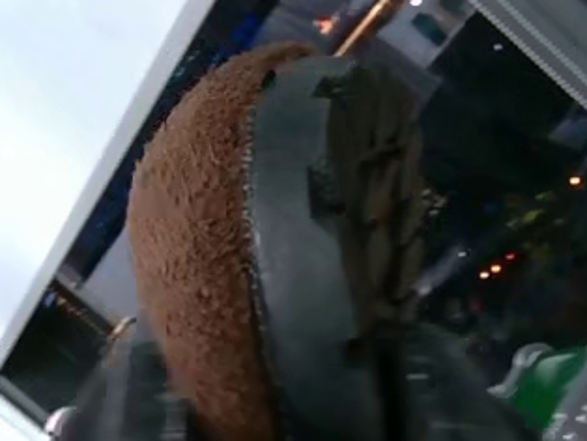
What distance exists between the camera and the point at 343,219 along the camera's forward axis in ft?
0.255

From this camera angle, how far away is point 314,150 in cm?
7.9

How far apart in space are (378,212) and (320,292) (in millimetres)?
23

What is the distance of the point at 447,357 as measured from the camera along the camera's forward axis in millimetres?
83

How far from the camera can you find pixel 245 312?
0.072 metres

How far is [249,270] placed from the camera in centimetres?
7.3

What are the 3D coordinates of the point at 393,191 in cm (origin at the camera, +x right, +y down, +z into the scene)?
(1.3, -0.4, 10.0)

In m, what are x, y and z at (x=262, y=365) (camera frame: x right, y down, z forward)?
(-0.003, 0.014, 0.071)

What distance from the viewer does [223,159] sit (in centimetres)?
7.9

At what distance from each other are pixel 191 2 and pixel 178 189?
36.89 inches

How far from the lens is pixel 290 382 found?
0.231 feet

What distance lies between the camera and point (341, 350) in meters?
0.071

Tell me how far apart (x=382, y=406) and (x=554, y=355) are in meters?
0.617

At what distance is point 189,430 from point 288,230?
2.2 centimetres

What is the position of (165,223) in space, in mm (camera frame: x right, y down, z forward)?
(-14, 0, 78)

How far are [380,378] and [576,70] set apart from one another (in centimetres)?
81.8

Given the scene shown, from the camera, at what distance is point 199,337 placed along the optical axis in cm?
7.2

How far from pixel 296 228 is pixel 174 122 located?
0.020 meters
